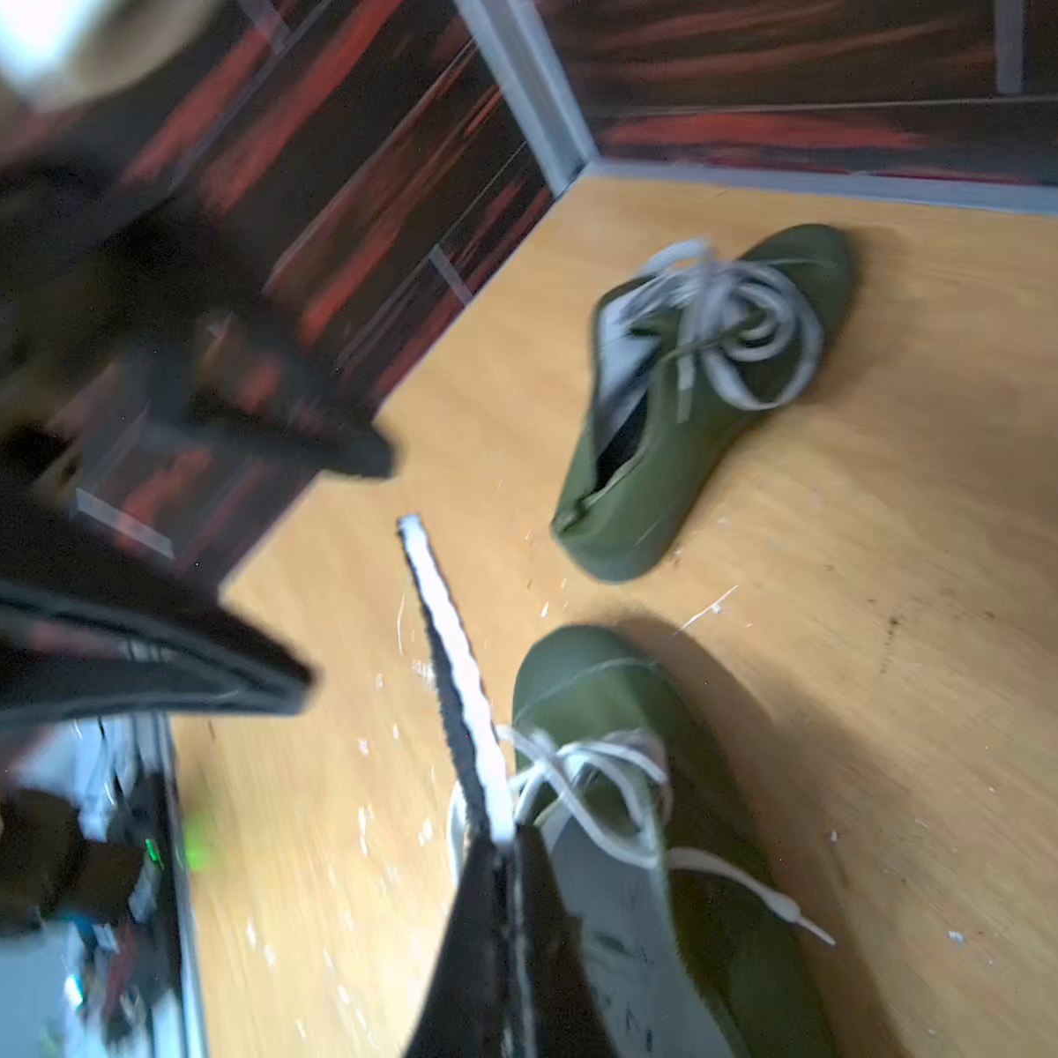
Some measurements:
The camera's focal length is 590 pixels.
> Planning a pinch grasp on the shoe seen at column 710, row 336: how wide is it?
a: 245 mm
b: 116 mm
b
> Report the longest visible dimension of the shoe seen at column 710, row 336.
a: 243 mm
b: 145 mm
a
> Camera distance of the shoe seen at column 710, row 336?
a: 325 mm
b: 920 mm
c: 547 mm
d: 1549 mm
a
